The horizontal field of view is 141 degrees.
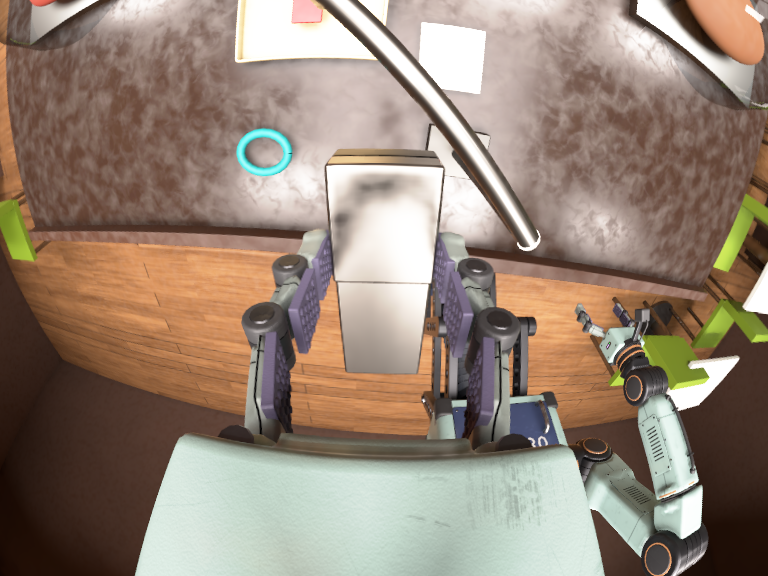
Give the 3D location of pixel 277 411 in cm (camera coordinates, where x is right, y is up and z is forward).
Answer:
(-2.7, -3.2, 7.3)

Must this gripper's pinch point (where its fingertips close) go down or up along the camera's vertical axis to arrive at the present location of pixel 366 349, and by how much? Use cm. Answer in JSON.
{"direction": "down", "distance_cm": 4.7}

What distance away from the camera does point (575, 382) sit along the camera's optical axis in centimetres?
232.5

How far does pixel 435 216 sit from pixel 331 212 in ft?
0.148

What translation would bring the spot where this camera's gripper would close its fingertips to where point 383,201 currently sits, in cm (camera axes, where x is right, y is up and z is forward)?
(0.0, 2.8, -1.2)

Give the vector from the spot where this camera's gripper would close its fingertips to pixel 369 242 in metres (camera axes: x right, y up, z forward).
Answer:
(-0.006, 0.012, 0.000)

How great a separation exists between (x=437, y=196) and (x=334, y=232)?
48 mm

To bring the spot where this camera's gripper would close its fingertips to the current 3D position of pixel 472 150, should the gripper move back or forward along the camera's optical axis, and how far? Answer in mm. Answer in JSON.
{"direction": "forward", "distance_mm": 55}

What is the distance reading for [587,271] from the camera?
638 mm

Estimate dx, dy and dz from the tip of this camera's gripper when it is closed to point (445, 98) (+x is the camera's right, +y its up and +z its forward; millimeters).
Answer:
(41, 116, 37)

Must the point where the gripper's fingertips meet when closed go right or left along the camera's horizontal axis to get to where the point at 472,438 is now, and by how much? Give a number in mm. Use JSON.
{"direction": "right", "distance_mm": 23}

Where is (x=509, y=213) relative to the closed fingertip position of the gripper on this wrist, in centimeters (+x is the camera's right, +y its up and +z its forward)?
(9.7, 4.9, 8.2)

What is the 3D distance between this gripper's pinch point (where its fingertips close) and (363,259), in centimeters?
1.2

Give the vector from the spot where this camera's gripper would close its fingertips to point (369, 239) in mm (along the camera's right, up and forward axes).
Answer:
(-6, 13, -1)

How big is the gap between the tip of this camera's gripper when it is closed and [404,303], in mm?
36

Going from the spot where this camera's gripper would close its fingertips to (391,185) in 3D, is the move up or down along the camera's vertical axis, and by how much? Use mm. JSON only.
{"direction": "up", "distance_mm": 34}

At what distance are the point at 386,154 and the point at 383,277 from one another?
0.058 meters

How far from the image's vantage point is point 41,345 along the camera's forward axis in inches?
87.40

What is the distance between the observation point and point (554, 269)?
63.6cm

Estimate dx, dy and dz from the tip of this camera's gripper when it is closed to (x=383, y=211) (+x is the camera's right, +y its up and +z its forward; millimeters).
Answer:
(0, 24, -9)
